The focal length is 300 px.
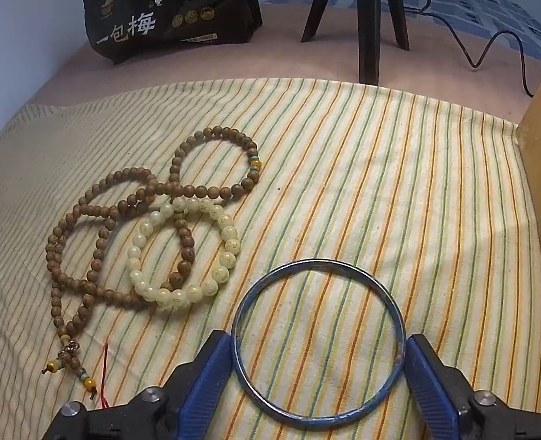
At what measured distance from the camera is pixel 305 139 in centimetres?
18.2

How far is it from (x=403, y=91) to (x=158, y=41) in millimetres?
293

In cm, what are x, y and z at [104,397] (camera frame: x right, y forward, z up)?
(-8.3, 10.9, -7.9)

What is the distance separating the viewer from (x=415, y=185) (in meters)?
0.151

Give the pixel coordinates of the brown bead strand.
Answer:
[87,239]

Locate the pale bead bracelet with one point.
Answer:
[185, 254]

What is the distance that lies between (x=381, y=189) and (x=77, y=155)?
243mm

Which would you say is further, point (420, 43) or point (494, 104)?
point (420, 43)

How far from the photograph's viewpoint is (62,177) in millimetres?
209

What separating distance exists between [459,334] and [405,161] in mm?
102

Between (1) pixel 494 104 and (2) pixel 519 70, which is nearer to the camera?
(1) pixel 494 104

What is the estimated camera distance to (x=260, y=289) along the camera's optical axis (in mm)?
129

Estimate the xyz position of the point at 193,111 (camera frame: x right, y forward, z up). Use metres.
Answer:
(-0.062, 0.221, 0.085)

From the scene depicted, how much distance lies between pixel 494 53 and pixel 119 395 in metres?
0.498

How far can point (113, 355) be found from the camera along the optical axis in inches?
4.77

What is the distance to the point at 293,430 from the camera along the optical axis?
0.308 ft

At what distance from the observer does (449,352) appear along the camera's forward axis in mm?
99

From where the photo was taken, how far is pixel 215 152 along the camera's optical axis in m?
0.187

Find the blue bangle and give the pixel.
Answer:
[320, 341]

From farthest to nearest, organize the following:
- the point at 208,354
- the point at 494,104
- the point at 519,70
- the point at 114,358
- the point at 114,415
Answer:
the point at 519,70 → the point at 494,104 → the point at 114,358 → the point at 208,354 → the point at 114,415
